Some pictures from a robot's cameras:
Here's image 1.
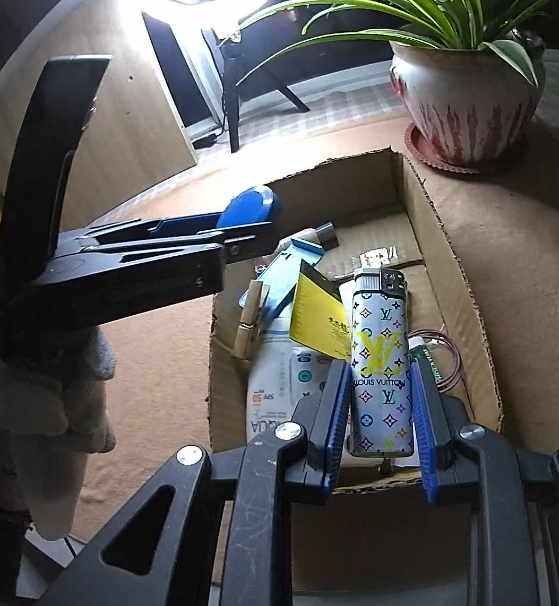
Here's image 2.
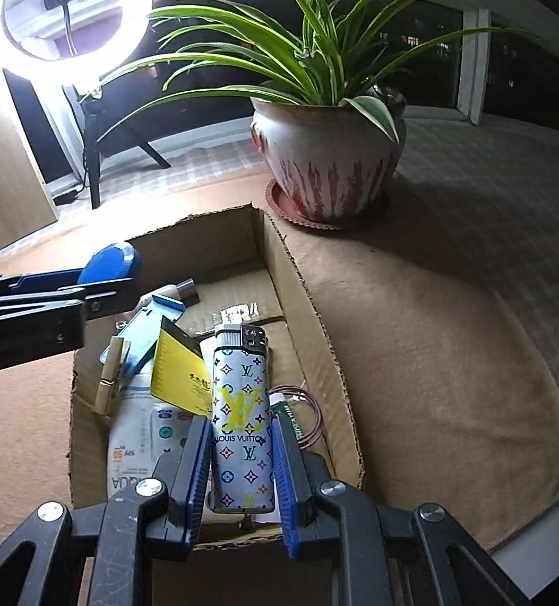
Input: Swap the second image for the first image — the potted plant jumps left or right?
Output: Right
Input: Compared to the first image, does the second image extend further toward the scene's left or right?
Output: Right
